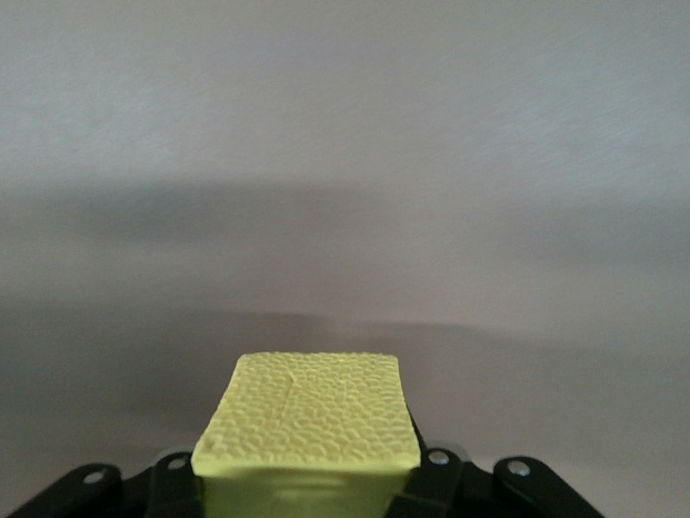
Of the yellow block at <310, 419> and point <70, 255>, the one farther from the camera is point <70, 255>.
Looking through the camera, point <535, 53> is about 7.6 inches away.
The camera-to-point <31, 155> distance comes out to 8.8 inches.
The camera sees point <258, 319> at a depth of 9.0 inches.
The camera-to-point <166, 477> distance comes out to 4.2 inches.
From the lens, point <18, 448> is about 10.2 inches away.
